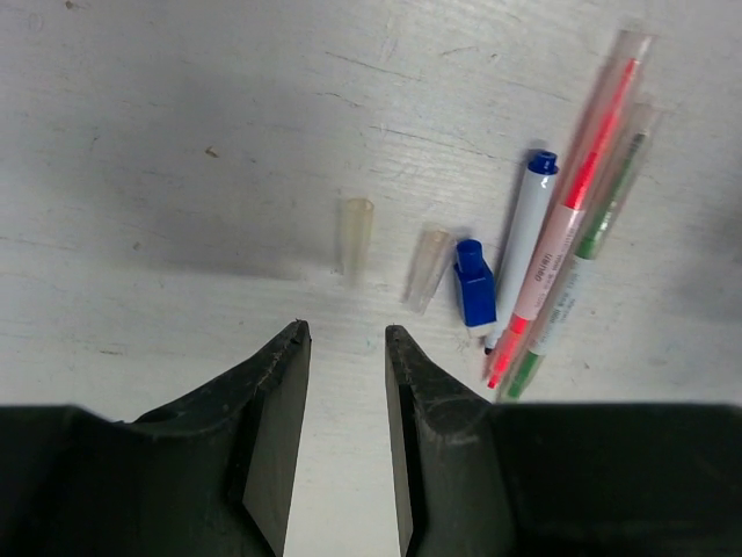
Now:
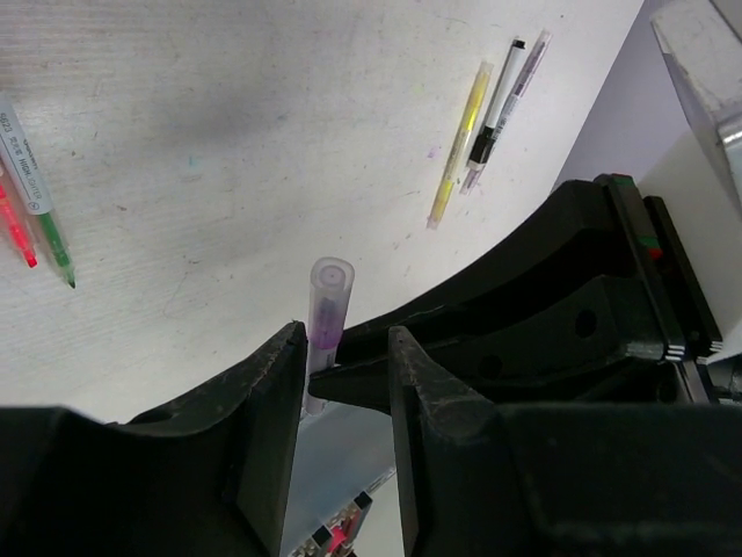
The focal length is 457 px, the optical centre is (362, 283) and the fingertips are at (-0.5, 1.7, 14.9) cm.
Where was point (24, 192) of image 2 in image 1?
[540, 334]
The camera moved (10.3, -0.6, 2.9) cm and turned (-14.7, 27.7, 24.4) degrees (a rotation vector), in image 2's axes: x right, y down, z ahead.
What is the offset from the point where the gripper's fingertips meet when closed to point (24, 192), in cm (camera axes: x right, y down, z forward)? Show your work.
In image 1: (540, 334)
Lens distortion: small
With the camera's turn undone = (540, 334) rotated by (14.7, -27.7, -24.4) degrees = (297, 189)
Disparity in x = 297 - 24 = 273 px
Pixels from centre = 297 - 362 = -65 px
Depth = (focal length * move right - pixels from centre * move ahead) / disparity = (457 * 10.3 - (-65) * 2.9) / 273 = (4707.1 - (-188.5)) / 273 = 4895.6 / 273 = 17.9 cm
Right of the camera ~ -13.4 cm
Down from the camera ~ -3.6 cm
From the fingertips = (right, down, depth) - fingertips = (-13.4, -3.6, 17.9) - (-0.5, 1.7, 14.9) = (-12.9, -5.3, 3.0) cm
If I closed now, would that point be between the fingertips? no
